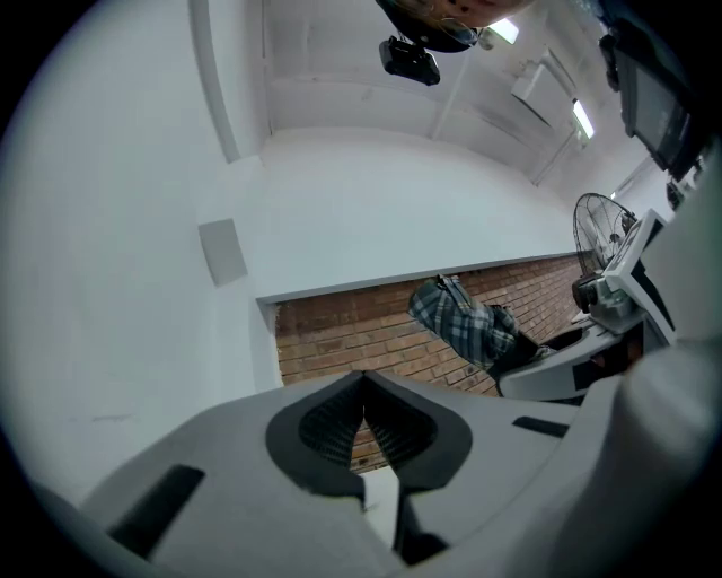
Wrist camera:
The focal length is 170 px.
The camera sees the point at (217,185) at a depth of 54.7 cm.
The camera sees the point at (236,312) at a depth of 52.8 cm.
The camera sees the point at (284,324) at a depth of 74.0 cm.
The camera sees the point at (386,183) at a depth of 98.4 cm.
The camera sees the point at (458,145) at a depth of 167.1 cm.
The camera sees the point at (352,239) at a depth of 76.9 cm.
